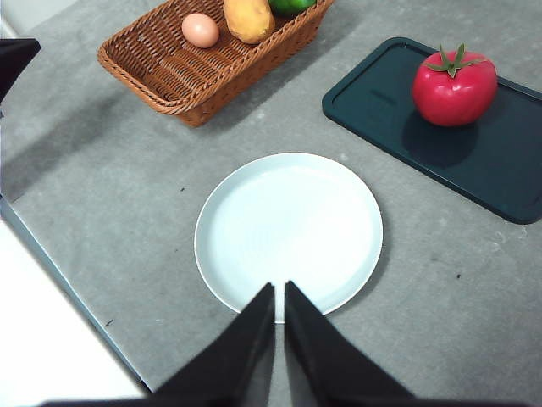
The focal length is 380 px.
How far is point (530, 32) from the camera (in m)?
0.488
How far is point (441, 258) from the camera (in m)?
0.355
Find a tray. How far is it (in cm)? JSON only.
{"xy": [474, 162], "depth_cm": 39.7}
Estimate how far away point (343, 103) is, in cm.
46.8
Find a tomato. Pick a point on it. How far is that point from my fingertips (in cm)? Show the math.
Where the fingertips would meet: at (280, 294), depth ~ 12.3 cm
Tomato: at (455, 87), depth ~ 37.6 cm
Ahead = object depth - fingertip depth = 37.6 - 12.3 = 25.3 cm
Right of the fingertips ~ 17.3 cm
Down from the fingertips ~ -14.2 cm
Distance = sqrt(ahead**2 + right**2 + down**2) = sqrt(25.3**2 + 17.3**2 + (-14.2)**2) = 33.8 cm
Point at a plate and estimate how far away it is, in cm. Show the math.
Position in the image: (288, 230)
Edges: (194, 254), (381, 219)
Size in the image = sqrt((381 - 194)**2 + (254 - 219)**2) = 190 px
Actual size ~ 18.4 cm
Distance from the camera = focal length * actual size / size in the image = 380 * 18.4 / 190 = 36.8 cm
